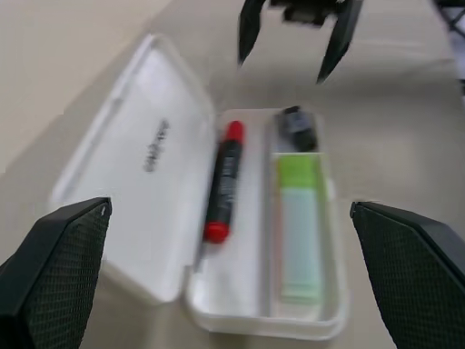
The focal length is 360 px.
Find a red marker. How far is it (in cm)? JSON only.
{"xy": [224, 183], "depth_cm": 25.2}
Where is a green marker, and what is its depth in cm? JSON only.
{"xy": [300, 221], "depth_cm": 22.3}
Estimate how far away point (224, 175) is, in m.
0.258
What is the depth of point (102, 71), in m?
0.427
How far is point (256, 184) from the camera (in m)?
0.259
